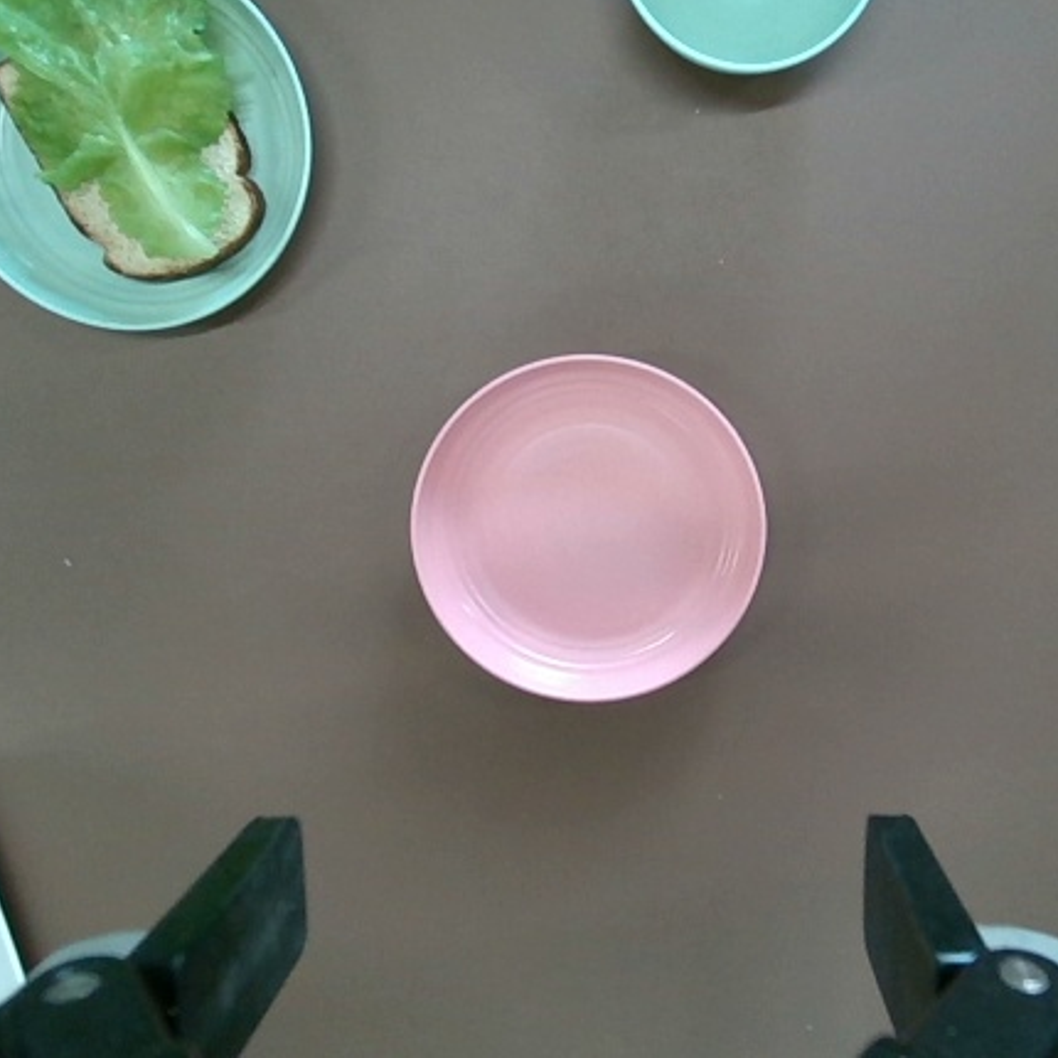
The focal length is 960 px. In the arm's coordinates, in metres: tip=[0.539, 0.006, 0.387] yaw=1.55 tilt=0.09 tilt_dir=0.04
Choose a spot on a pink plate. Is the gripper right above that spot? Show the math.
Pink plate: pixel (586, 517)
Going straight down, the gripper lands at: (626, 468)
Offset right in the picture: about -0.023 m
Offset up in the picture: about -0.028 m
Picture right, in the arm's axes = (cos(yaw), sin(yaw)) = (cos(1.55), sin(1.55)) = (0.021, 1.000)
Picture up, in the arm's axes = (-sin(yaw), cos(yaw)) = (-1.000, 0.021)
Move = offset right * picture right + offset up * picture up = -0.023 * (0.021, 1.000) + (-0.028) * (-1.000, 0.021) = (0.028, -0.024) m
Target = tip + move = (0.539, 0.006) + (0.028, -0.024) = (0.567, -0.018) m
Length of the move = sqrt(0.028^2 + (-0.024)^2) = 0.037 m
Lined up (within 0.02 m)? 0.037 >= 0.02, so no
